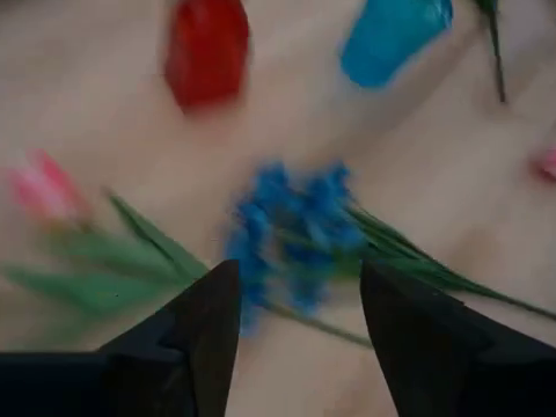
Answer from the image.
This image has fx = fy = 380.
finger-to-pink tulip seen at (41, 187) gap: 0.20 meters
